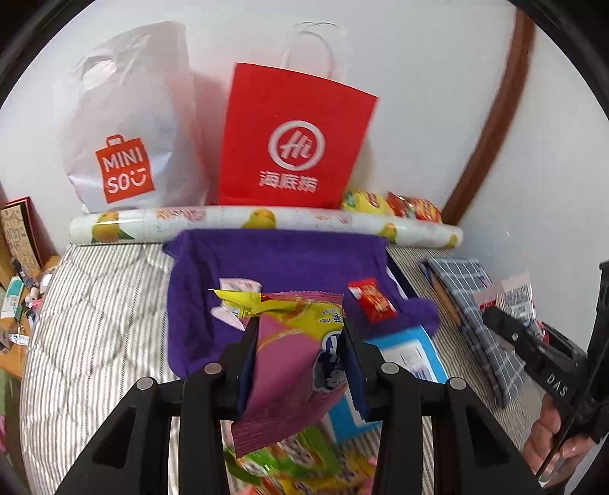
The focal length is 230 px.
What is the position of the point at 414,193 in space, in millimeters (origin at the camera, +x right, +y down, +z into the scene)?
(332, -206, 602)

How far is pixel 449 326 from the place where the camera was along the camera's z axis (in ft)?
1.143

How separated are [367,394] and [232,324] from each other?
209mm

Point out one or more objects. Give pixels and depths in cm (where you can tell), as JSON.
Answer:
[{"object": "white Miniso bag", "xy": [129, 126], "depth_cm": 20.1}, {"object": "fruit-print roll", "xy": [266, 221], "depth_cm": 34.4}, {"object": "green-and-yellow snack packet", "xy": [289, 465], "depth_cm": 12.4}, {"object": "small red wrapper", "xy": [370, 301], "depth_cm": 31.5}, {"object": "bed", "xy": [95, 312]}, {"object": "pink-and-yellow snack bag", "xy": [289, 362], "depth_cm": 8.5}]

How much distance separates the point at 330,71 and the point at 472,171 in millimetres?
523

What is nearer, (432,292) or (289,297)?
(289,297)

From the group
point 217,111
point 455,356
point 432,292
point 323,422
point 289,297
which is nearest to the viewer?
point 289,297

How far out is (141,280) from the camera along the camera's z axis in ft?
0.875

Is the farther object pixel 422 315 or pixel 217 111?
pixel 217 111

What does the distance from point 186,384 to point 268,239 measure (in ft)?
0.988

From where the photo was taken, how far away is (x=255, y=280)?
316 mm

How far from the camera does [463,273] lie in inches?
17.08

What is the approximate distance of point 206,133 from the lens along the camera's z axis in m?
0.364

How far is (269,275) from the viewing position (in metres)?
0.330

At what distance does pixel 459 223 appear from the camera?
0.650m

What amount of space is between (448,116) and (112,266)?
30.87 inches

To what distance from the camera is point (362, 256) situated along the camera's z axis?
40.5 centimetres

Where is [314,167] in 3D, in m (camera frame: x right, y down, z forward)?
(0.022, -0.158, 0.360)
